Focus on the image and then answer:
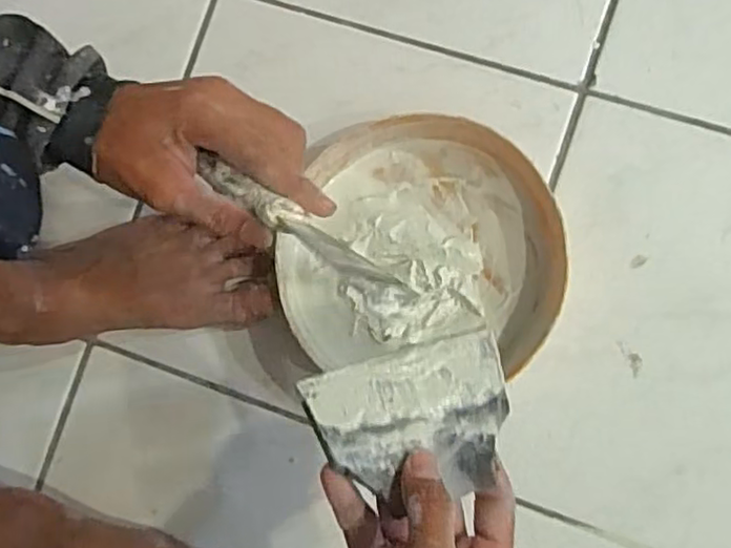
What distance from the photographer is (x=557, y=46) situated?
0.51 meters

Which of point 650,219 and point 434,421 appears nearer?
point 434,421

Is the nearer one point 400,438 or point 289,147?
point 400,438

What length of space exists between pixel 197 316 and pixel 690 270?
0.36 m

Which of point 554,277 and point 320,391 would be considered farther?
point 554,277

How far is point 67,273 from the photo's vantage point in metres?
0.50

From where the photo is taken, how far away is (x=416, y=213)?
51.0cm

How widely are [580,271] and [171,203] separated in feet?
0.94

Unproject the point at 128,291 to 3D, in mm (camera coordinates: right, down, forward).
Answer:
(-171, 13, 506)

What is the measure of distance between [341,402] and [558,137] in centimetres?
27.7

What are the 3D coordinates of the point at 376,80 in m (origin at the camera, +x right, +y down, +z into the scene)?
(0.009, -0.149, 0.531)

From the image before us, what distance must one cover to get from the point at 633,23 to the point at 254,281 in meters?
0.34

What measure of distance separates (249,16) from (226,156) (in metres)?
0.24

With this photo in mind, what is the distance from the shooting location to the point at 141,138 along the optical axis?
37.5 cm

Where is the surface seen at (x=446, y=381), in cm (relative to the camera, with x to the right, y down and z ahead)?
(4.2, 5.5, 35.1)

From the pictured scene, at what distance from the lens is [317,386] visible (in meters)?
0.34

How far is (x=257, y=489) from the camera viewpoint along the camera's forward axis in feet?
1.73

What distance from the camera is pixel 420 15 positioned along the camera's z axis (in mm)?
532

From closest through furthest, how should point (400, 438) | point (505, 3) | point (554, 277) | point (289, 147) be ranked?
point (400, 438) → point (289, 147) → point (554, 277) → point (505, 3)

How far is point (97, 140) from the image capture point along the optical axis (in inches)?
14.92

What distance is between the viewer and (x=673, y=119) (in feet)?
1.61

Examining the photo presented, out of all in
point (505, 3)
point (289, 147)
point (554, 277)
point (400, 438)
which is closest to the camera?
point (400, 438)

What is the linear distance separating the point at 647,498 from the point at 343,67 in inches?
15.29
